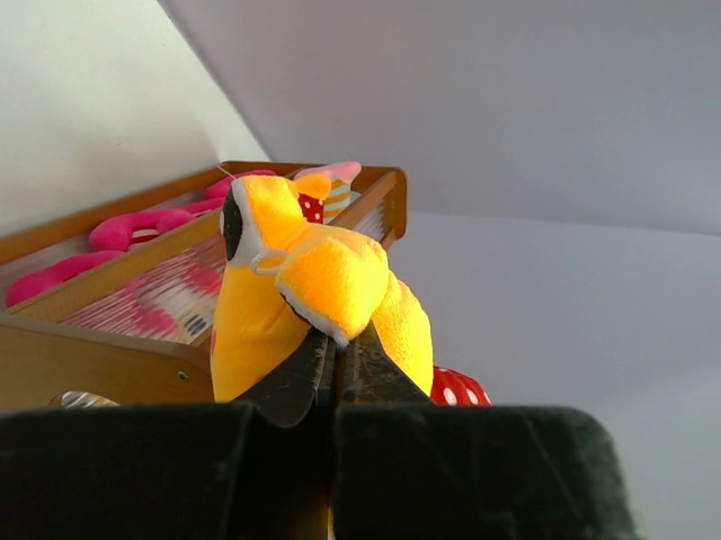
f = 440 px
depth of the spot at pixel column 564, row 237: 88.2 cm
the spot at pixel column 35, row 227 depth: 41.4 cm
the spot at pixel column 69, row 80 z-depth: 43.9 cm
